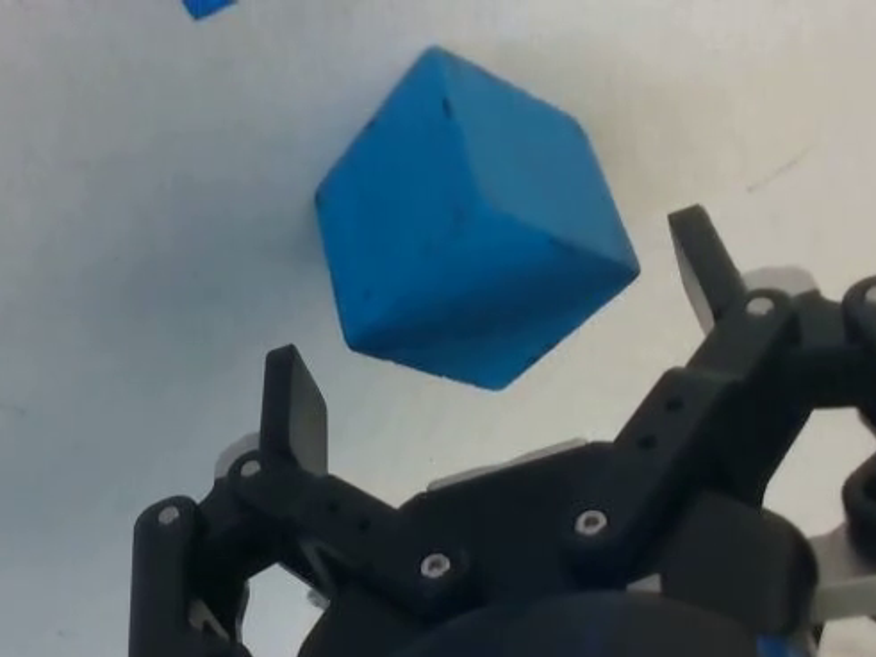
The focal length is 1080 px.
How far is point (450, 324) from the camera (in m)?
0.238
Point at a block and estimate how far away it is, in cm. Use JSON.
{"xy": [471, 224], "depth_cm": 21.5}
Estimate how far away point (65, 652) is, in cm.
47.7
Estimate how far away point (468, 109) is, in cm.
22.8
